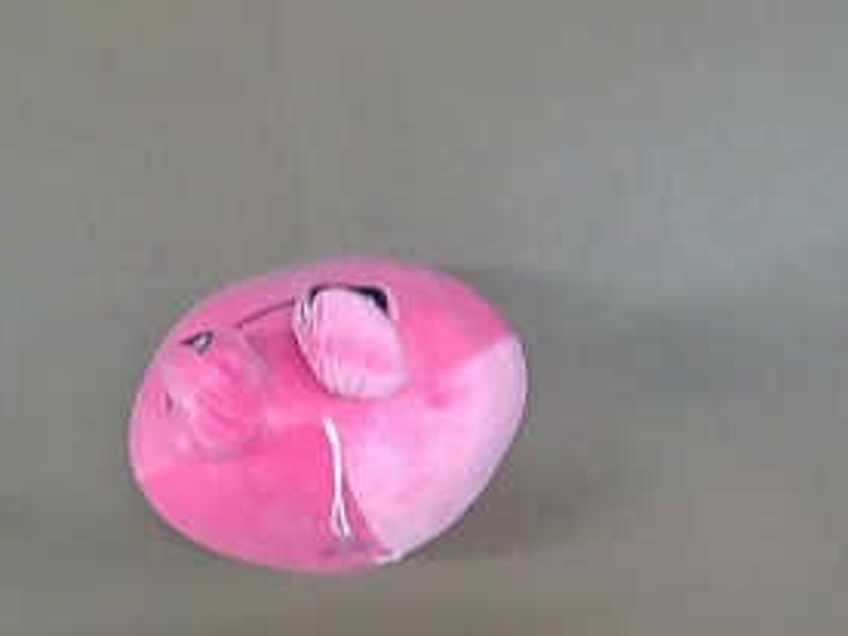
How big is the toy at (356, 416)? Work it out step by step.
Actual size ~ 17.6 cm
Edge pixels: (133, 416), (520, 416)
Size in the image = 520 - 133 = 387 px
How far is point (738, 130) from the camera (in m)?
0.629
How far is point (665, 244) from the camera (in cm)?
63.4
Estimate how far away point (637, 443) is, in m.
0.641
